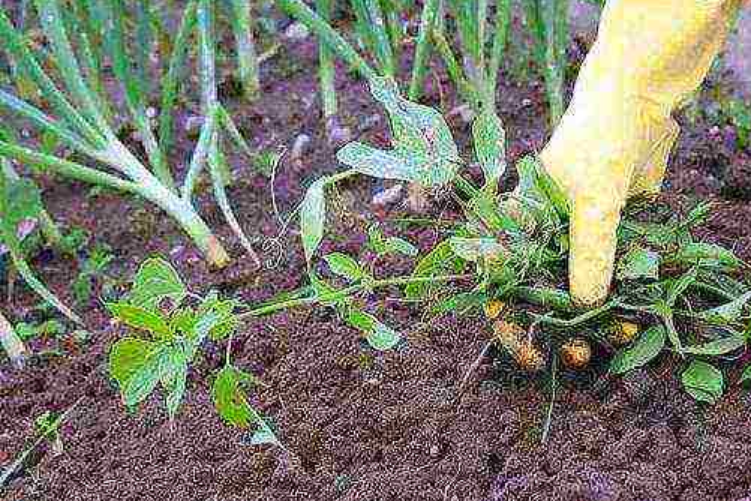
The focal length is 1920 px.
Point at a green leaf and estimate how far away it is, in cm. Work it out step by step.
Location: (418, 135)
Edges: (378, 78), (450, 179)
Span in the image = √((450 − 378)² + (179 − 78)²) = 124 px
Physical span ≈ 7.3 cm
Depth = focal length × physical span ÷ span in the image = 1920 × 7.3 ÷ 124 = 113.0 cm
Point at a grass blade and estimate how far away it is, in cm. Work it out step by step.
Location: (39, 285)
Edges: (6, 243), (78, 324)
Span in the image = √((78 − 6)² + (324 − 243)²) = 108 px
Physical span ≈ 8.1 cm
Depth = focal length × physical span ÷ span in the image = 1920 × 8.1 ÷ 108 = 144.0 cm
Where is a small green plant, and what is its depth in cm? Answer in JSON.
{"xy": [493, 266], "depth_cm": 113.1}
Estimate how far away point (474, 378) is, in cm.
121.5
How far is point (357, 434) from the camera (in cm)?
120.2
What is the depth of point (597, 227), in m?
1.096
